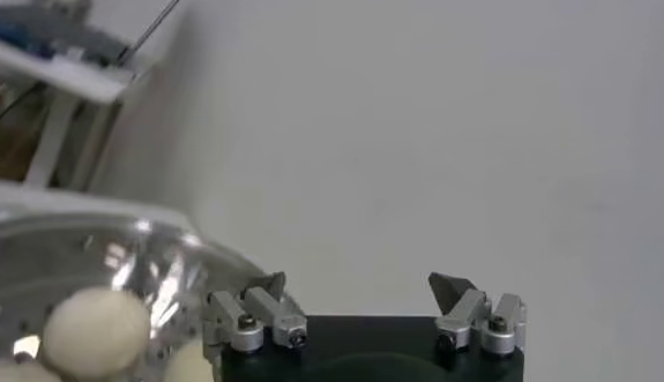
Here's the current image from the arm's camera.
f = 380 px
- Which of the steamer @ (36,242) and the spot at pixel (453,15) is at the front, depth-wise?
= steamer @ (36,242)
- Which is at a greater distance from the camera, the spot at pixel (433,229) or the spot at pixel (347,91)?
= spot at pixel (347,91)
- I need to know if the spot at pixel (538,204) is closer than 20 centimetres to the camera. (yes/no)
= No.
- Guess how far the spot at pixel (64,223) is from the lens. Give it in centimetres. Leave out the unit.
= 36.0
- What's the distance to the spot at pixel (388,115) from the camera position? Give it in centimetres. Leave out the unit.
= 56.3
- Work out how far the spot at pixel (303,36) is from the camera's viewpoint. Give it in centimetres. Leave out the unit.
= 75.8
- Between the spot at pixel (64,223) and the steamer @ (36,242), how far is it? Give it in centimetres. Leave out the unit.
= 2.6
